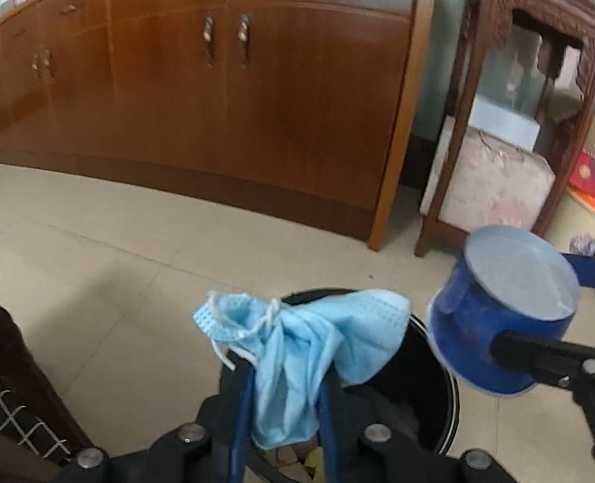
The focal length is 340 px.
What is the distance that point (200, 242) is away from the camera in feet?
2.653

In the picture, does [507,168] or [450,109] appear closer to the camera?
[507,168]

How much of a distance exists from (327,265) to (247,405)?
69.3cm

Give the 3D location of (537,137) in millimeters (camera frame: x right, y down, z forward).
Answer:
(627, -295, 690)

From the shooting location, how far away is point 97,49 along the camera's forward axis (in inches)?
28.42

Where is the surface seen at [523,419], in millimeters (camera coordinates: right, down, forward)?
(456, 329, 482)

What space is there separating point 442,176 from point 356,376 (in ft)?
2.255

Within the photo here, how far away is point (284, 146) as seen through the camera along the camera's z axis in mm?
761

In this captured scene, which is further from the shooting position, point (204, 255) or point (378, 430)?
point (204, 255)

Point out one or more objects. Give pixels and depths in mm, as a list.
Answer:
- blue tub [502,317]: 122 mm
- black trash bin [436,405]: 307 mm
- carved stand [476,57]: 521 mm
- crumpled light-blue face mask [304,345]: 109 mm
- long wooden sideboard [238,92]: 710 mm

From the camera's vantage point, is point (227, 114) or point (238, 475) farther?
point (227, 114)

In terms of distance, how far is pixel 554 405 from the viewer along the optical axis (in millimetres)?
499

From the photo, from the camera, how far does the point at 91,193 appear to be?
0.979m

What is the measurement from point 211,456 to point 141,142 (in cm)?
99.0

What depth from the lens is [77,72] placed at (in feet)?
2.583

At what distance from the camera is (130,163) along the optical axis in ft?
3.122

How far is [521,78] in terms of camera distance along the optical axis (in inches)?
31.14

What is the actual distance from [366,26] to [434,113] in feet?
1.772
